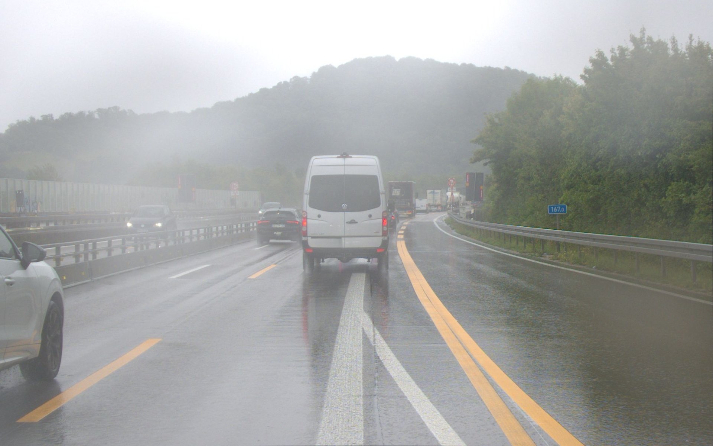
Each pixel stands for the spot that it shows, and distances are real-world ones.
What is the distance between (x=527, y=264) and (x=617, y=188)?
33.3 ft

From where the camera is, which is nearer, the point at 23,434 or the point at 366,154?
the point at 23,434

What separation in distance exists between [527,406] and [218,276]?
61.4 ft

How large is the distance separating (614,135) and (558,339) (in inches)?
551

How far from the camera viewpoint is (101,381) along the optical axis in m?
10.8

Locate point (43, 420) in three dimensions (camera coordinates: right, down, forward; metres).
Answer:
(-2.16, 1.39, 8.83)

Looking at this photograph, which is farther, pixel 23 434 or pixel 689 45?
pixel 689 45

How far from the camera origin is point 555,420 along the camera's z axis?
895 cm

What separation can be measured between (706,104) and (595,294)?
21.4 feet

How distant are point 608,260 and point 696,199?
4.61 metres

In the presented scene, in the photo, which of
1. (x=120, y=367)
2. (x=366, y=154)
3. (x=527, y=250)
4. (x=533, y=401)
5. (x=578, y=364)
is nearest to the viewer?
(x=533, y=401)

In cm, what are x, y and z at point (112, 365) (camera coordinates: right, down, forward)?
(-224, 135, 1180)

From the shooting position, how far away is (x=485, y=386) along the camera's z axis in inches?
412

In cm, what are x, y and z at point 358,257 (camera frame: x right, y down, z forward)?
(9, 86, 2858)

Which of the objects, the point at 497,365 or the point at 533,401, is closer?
the point at 533,401

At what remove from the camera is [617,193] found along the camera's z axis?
45749mm

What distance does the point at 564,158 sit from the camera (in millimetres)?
62462

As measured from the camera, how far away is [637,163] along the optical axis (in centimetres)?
4347

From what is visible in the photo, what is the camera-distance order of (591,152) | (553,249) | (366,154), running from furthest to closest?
(591,152) > (553,249) > (366,154)

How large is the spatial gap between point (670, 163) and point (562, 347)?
698cm

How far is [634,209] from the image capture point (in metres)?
44.1

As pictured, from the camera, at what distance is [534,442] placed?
26.5 feet

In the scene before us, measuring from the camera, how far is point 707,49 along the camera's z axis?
3895 centimetres
